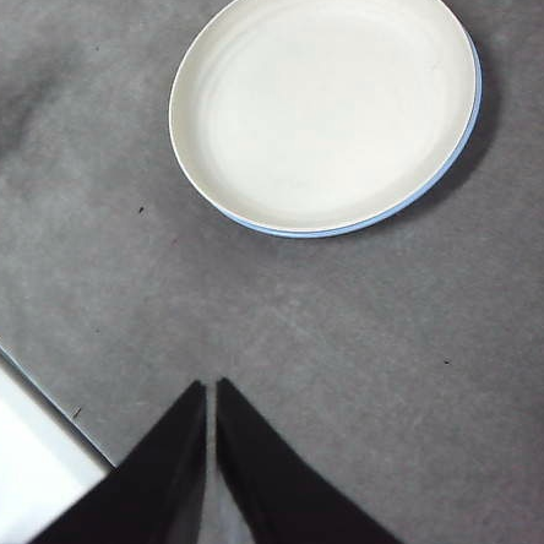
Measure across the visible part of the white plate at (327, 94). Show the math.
True size ≈ 21.0 cm
Edge pixels: (169, 104), (478, 104)
Size in pixels = 478 − 169 = 309 px
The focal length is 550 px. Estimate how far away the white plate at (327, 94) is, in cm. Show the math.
Depth = focal length × true size / size in pixels = 550 × 21.0 / 309 = 37.4 cm
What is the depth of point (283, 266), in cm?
37.2
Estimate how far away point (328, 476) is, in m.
0.318
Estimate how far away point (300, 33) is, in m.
0.419
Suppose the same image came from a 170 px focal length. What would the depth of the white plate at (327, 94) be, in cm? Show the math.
Depth = focal length × true size / size in pixels = 170 × 21.0 / 309 = 11.6 cm
